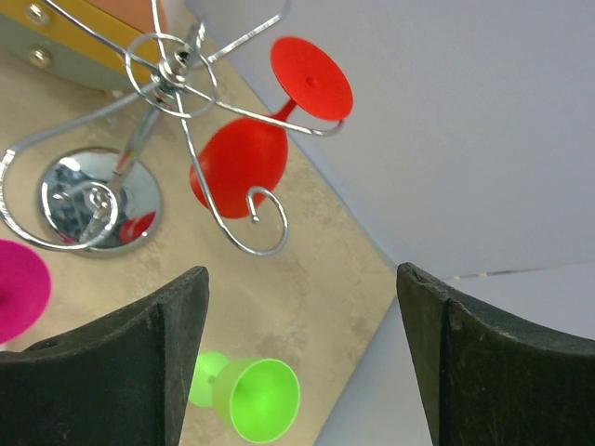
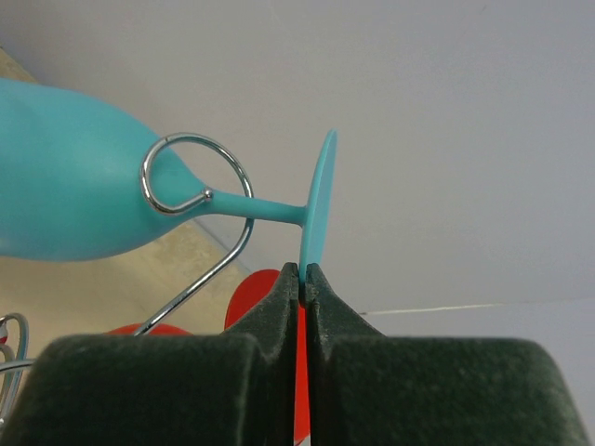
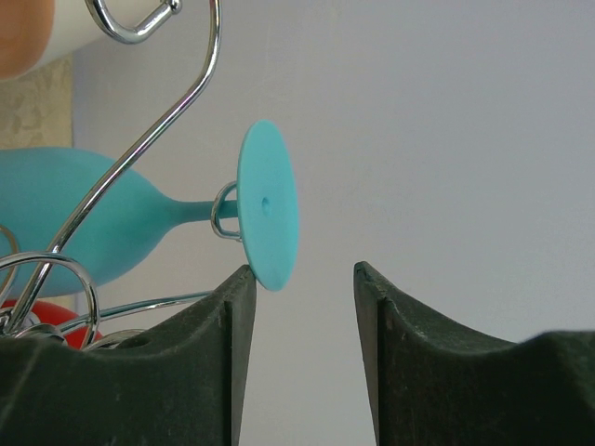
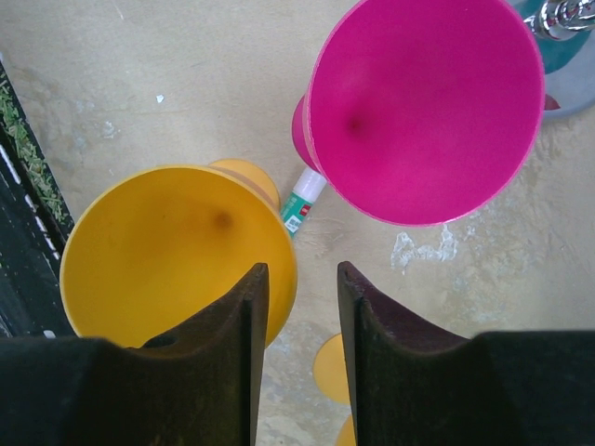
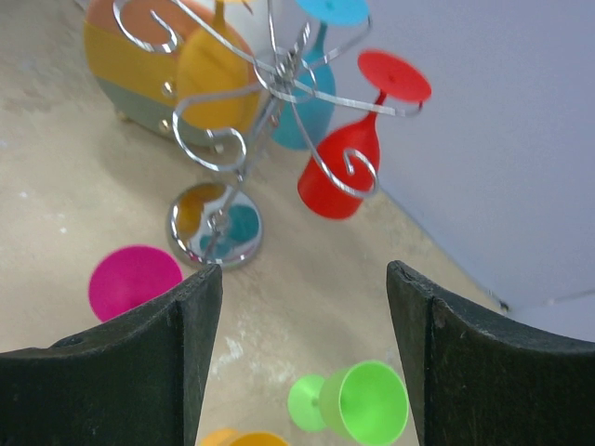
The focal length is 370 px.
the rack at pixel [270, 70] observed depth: 29.9 centimeters
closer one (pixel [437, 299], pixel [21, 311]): pixel [437, 299]
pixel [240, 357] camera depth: 50.6 centimeters
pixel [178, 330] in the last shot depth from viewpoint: 9.9 centimeters
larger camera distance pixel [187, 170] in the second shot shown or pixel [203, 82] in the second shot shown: pixel [203, 82] in the second shot shown
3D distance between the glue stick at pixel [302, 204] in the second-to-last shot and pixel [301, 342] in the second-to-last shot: 12.7 centimeters
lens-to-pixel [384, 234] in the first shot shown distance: 76.1 centimeters
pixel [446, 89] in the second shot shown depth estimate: 33.6 centimeters
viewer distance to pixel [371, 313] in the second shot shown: 69.9 centimeters
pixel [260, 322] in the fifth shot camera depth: 53.6 centimeters
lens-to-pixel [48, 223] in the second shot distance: 13.5 centimeters
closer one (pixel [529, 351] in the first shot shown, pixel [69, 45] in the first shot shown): pixel [529, 351] in the first shot shown
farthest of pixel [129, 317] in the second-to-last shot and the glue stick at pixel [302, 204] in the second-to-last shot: the glue stick at pixel [302, 204] in the second-to-last shot
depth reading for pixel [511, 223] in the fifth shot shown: 63.9 centimeters
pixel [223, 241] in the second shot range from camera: 61.2 centimeters
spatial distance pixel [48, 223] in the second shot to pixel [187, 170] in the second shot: 5.6 centimeters
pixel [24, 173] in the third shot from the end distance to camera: 18.0 centimeters
